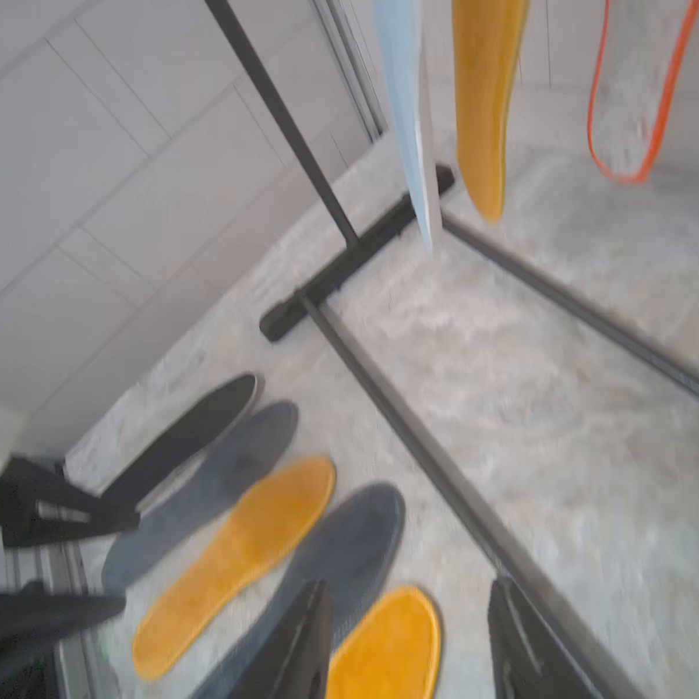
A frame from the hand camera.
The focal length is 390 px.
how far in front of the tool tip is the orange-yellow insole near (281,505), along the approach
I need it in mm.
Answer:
About 226mm along the axis.
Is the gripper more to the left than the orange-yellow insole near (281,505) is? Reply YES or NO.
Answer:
NO
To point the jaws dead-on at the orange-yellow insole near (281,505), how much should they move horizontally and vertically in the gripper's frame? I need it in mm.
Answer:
Shift 125mm to the left and 196mm down.
